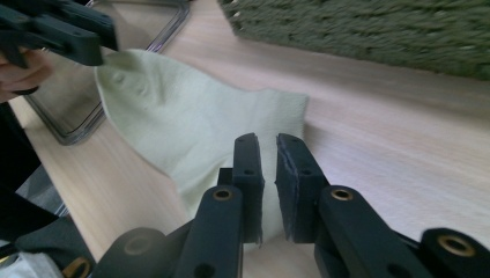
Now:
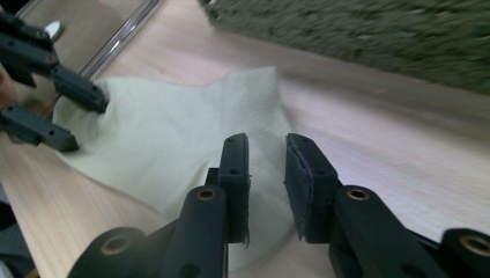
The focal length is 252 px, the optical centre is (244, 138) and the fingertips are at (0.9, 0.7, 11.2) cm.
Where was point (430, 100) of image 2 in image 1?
[435, 87]
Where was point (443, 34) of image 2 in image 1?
[441, 29]
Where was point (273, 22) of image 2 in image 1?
[292, 29]
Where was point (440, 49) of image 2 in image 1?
[440, 41]
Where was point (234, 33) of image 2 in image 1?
[256, 40]
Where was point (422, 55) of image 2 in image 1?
[425, 48]
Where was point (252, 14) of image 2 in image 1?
[273, 23]
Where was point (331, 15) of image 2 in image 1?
[344, 19]
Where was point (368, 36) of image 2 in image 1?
[377, 35]
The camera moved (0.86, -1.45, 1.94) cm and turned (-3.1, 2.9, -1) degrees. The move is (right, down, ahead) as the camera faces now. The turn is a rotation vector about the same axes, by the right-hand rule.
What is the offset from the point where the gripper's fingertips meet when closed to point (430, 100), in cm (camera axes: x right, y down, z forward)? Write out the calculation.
Match in image 1: (435, 87)
Lens distortion: small
Corrected for the turn = (435, 87) rotated by (3.1, -2.9, 1) degrees = (419, 78)
Parallax in y = 78 - 100 = -22 px
Pixels from centre = 78 - 138 = -60 px
Depth = (focal length * move down - pixels from centre * move ahead) / parallax = (252 * (-1.45) - (-60) * 1.94) / (-22) = (-365.4 - (-116.4)) / (-22) = -249 / (-22) = 11.3 cm
Right of the camera = (x - centre x) * depth / focal length = (430 - 244) * 11.3 / 252 = 8.3 cm
Down from the camera = (y - centre y) * depth / focal length = (100 - 138) * 11.3 / 252 = -1.7 cm
Offset = (right, down, depth) - fingertips = (8.3, -1.7, 11.3) - (0.9, 0.7, 11.2) = (7.4, -2.4, 0.1) cm
Is that point where the fingertips would close? no
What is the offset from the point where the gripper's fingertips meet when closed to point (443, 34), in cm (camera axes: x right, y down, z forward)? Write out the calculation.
Match in image 1: (441, 29)
Lens distortion: small
Corrected for the turn = (441, 29) rotated by (3.1, -2.9, 1) degrees = (428, 20)
Parallax in x = 428 - 443 = -15 px
Pixels from centre = 428 - 244 = 184 px
Depth = (focal length * move right - pixels from centre * move ahead) / parallax = (252 * 0.86 - 184 * 1.94) / (-15) = (216.72 - 356.96) / (-15) = -140.24 / (-15) = 9.3 cm
Right of the camera = (x - centre x) * depth / focal length = (443 - 244) * 9.3 / 252 = 7.3 cm
Down from the camera = (y - centre y) * depth / focal length = (34 - 138) * 9.3 / 252 = -3.8 cm
Offset = (right, down, depth) - fingertips = (7.3, -3.8, 9.3) - (0.9, 0.7, 11.2) = (6.4, -4.5, -1.9) cm
Is that point where the fingertips would close? no
